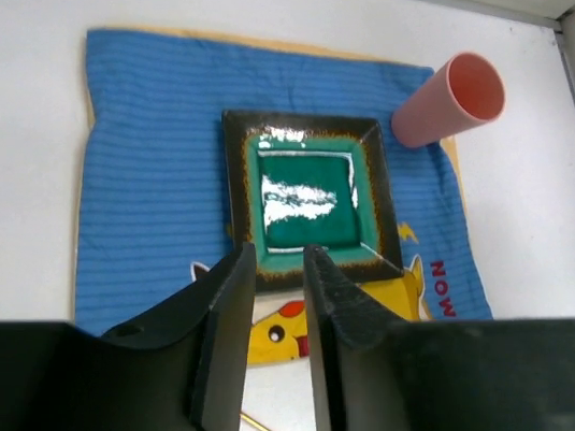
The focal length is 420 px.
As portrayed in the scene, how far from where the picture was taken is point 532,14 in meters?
0.761

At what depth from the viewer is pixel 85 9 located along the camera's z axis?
46.1cm

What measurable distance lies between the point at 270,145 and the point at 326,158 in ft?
0.240

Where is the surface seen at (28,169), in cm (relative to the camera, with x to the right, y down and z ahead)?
(-25.1, -4.5, 40.5)

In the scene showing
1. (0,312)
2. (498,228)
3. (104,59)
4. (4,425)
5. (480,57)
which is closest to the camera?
(4,425)

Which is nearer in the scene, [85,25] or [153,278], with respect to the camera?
[153,278]

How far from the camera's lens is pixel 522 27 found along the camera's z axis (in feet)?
2.395

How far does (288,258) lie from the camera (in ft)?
1.538

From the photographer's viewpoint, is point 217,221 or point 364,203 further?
point 364,203

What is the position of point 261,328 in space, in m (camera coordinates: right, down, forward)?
(-0.027, 0.118, 0.446)

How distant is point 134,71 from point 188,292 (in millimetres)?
418

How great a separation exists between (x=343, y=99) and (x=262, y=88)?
0.109 m

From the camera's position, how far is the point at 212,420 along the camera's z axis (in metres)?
0.084

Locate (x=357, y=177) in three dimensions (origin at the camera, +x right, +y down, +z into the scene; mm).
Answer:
(87, -47, 521)

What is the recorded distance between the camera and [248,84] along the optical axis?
19.58 inches

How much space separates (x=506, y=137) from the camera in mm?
647

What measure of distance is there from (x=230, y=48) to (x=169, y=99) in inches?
3.98

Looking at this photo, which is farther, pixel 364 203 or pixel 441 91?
pixel 364 203

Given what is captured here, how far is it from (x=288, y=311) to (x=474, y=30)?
55.9cm

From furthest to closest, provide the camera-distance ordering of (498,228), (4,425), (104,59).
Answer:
(498,228) → (104,59) → (4,425)

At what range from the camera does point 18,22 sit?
43.3 centimetres

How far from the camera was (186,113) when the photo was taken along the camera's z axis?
46.9 centimetres
